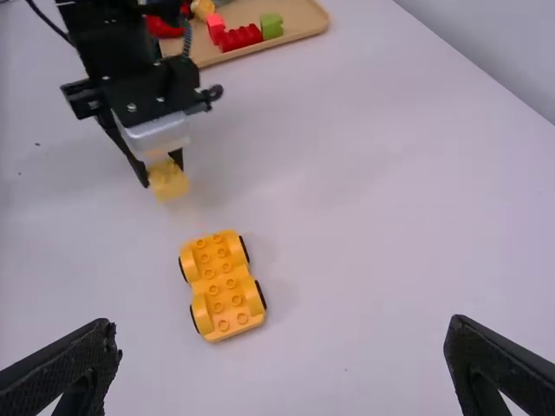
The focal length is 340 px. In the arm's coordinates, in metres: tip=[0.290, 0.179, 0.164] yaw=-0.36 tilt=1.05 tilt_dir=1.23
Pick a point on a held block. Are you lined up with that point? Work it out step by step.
Held block: at (168, 180)
Spot straight below the gripper: (292, 403)
Offset right in the picture: about -0.109 m
Offset up in the picture: about 0.179 m
Picture right, in the arm's axes = (cos(yaw), sin(yaw)) = (cos(-0.36), sin(-0.36)) = (0.936, -0.352)
Picture up, in the arm's axes = (-sin(yaw), cos(yaw)) = (0.352, 0.936)
Move = offset right * picture right + offset up * picture up = -0.109 * (0.936, -0.352) + 0.179 * (0.352, 0.936) = (-0.039, 0.206) m
Target = tip + move = (0.290, 0.179) + (-0.039, 0.206) = (0.251, 0.385) m
Length of the move = sqrt((-0.039)^2 + 0.206^2) = 0.210 m
Lined up (within 0.02 m)? 0.210 >= 0.02, so no
